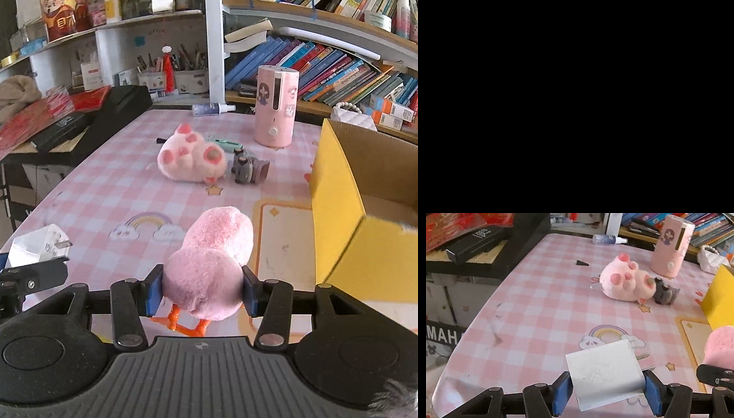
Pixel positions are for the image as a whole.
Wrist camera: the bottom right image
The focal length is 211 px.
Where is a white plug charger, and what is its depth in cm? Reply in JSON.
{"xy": [605, 372], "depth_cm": 13.7}
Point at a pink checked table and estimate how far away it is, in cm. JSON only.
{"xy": [541, 305], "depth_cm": 36.0}
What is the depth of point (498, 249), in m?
0.47
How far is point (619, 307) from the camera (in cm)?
40.3
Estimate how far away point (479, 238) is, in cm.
42.1
